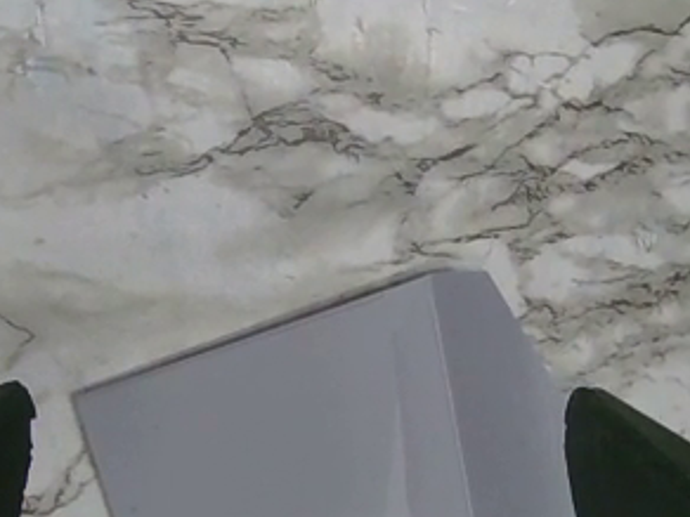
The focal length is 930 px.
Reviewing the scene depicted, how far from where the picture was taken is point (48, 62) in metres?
0.232

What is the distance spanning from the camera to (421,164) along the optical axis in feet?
0.929

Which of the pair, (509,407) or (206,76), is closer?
(206,76)

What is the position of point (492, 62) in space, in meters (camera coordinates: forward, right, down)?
(0.288, 0.045, -0.060)

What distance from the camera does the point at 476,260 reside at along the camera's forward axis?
0.298 metres

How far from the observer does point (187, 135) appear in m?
0.251

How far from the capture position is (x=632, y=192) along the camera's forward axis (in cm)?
32.1

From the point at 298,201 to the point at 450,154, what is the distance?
0.170 ft

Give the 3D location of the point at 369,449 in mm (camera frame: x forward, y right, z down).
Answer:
(291, 8, 61)

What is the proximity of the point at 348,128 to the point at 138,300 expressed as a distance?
78 mm

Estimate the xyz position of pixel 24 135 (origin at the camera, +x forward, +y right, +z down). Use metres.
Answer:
(0.233, -0.080, -0.031)

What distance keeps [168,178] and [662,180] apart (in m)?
0.176

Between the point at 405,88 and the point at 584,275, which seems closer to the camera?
the point at 405,88

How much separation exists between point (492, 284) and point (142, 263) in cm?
11.4

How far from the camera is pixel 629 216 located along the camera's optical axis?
1.057 ft

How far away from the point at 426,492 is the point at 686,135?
154mm

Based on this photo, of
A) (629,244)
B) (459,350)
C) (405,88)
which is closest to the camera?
(405,88)

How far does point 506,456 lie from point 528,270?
0.213 feet

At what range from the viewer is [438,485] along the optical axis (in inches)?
12.01

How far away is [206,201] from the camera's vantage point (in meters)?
0.256

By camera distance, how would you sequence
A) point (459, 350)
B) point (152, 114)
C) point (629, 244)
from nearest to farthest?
1. point (152, 114)
2. point (459, 350)
3. point (629, 244)

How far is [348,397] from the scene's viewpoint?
11.20 inches

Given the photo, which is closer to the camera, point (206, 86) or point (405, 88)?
point (206, 86)
